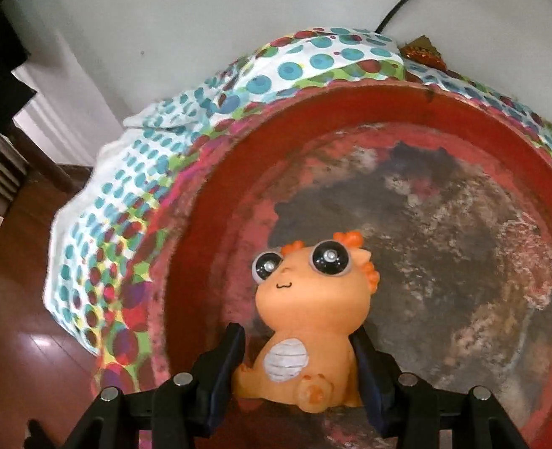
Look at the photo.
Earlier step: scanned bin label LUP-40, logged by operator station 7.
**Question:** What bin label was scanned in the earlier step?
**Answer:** LUP-40

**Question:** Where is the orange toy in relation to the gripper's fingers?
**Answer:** The orange toy is between the two gripper fingers.

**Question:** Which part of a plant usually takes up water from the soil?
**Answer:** The roots

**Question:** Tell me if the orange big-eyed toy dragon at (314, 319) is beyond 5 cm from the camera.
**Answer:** Yes

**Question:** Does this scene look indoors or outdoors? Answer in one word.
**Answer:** Indoors

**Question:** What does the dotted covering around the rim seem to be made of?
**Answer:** Cloth or fabric

